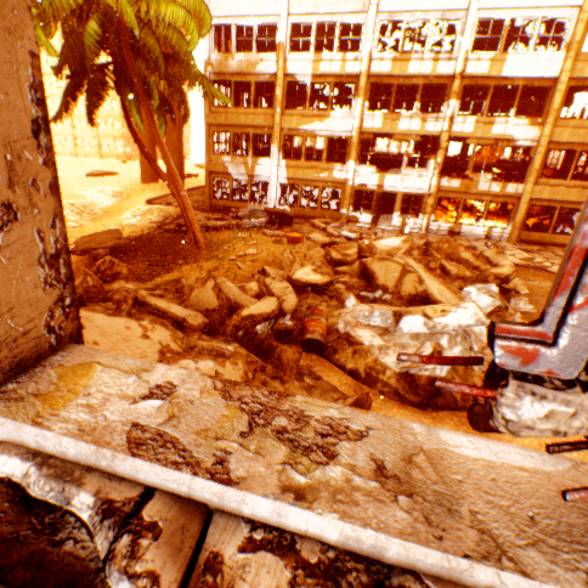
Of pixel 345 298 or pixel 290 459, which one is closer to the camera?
pixel 290 459

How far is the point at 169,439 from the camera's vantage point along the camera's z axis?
3.43ft

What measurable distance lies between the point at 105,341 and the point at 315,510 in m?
5.74

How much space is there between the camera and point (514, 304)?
14081 millimetres

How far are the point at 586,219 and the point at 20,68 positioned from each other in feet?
4.85

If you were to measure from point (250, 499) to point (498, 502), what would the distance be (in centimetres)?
60

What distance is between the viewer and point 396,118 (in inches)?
945

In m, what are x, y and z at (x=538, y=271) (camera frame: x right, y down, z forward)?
(11.62, -1.02, 19.92)

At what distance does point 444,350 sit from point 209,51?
81.2 ft

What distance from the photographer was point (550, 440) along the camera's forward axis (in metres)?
7.59

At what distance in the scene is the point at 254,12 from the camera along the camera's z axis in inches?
923

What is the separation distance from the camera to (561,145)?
901 inches

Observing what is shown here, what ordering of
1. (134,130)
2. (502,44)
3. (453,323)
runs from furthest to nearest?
(502,44), (134,130), (453,323)

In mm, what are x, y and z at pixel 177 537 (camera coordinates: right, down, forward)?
(-266, 557, 849)

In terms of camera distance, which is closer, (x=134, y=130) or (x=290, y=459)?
(x=290, y=459)

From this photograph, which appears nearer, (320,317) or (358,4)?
(320,317)

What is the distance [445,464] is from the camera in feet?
3.54

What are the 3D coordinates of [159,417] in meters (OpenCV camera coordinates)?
(-0.40, 0.37, 1.12)

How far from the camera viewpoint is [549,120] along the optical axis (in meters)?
22.4

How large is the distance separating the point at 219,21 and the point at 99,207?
1573cm

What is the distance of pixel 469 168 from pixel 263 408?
26269 millimetres

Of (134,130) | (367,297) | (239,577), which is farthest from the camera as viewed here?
(134,130)

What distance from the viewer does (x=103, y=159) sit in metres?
60.7
